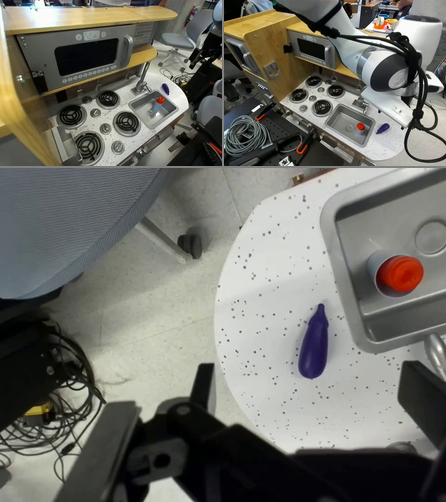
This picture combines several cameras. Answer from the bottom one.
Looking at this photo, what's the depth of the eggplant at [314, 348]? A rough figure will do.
Roughly 38 centimetres from the viewpoint.
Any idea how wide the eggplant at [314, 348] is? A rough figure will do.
Probably around 3 centimetres.
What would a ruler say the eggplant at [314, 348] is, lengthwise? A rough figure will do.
About 8 centimetres, I think.
